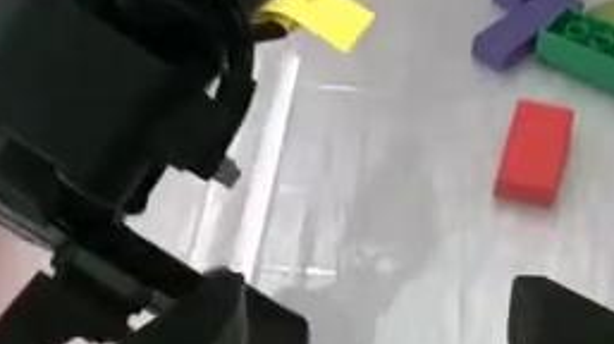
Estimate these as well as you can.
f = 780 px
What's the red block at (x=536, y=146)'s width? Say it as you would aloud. Three centimetres.
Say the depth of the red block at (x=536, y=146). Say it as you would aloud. Forty centimetres.
